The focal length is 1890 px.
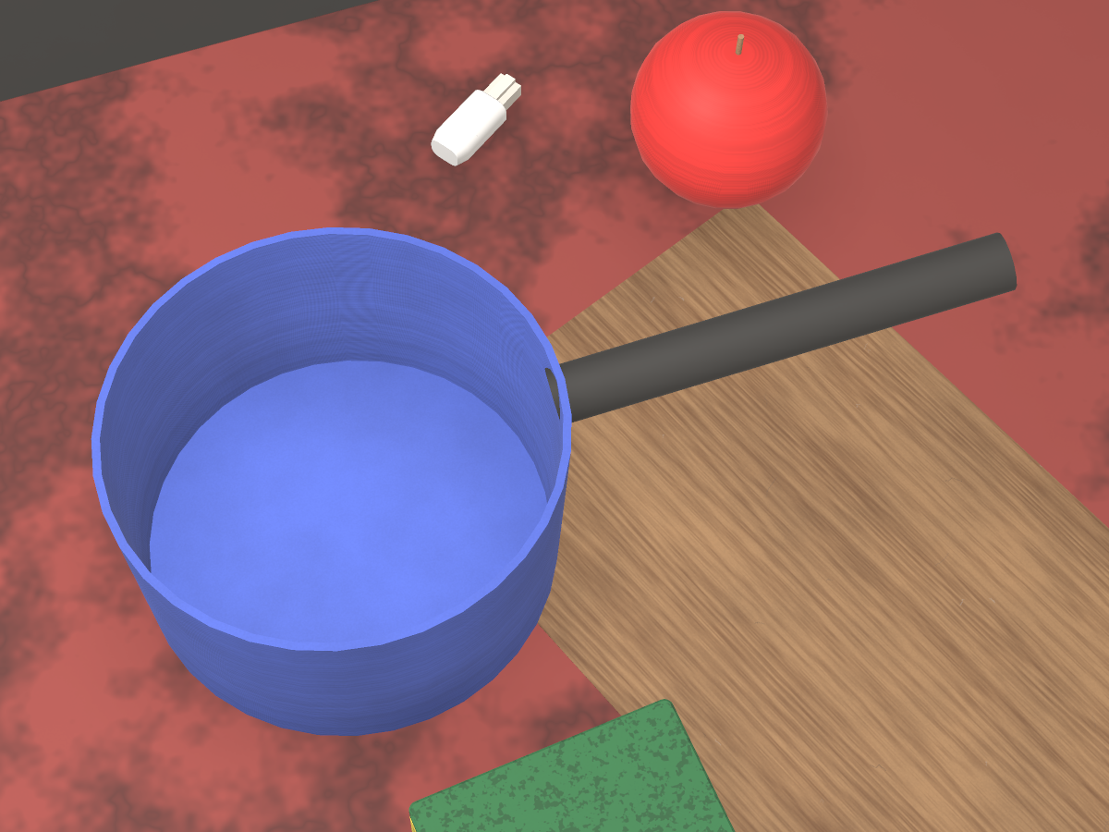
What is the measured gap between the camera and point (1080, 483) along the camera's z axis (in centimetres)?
77.7

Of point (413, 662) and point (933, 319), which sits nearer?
point (413, 662)

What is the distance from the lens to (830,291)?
684 mm

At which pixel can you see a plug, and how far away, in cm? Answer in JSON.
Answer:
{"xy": [475, 120], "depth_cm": 83.9}

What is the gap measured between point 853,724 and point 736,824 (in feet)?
0.200

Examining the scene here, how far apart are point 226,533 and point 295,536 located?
0.027 metres

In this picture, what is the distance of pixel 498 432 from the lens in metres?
0.776

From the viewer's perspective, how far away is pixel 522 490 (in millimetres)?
764

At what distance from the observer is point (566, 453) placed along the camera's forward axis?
67.0cm

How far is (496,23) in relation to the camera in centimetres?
88.3

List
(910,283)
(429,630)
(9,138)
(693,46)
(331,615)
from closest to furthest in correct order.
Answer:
(429,630), (910,283), (331,615), (693,46), (9,138)

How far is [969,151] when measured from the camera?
85.5 centimetres

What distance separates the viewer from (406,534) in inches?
29.67

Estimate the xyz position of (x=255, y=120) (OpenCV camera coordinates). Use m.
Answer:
(-0.135, -0.133, 0.853)

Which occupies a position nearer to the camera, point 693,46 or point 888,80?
point 693,46

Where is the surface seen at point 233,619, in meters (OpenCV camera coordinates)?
(-0.125, 0.079, 0.735)

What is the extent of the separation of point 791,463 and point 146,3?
1.925ft

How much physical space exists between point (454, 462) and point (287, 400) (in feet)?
0.245
